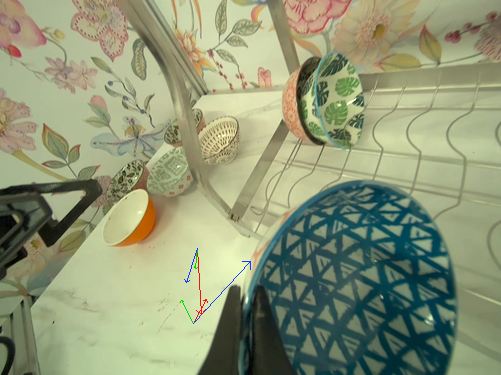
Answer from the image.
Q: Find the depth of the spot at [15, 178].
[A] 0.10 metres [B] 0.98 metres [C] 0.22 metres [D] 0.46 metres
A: [D] 0.46 metres
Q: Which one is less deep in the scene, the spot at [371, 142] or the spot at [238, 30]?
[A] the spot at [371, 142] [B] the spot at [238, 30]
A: [A] the spot at [371, 142]
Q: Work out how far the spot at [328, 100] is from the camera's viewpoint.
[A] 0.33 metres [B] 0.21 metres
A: [A] 0.33 metres
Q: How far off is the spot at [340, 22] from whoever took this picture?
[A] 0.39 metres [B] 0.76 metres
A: [A] 0.39 metres
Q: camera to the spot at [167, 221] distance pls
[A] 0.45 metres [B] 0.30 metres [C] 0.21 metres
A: [A] 0.45 metres
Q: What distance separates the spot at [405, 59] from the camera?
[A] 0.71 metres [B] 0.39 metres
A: [B] 0.39 metres
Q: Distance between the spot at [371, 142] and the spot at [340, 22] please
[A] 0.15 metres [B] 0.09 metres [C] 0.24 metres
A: [C] 0.24 metres
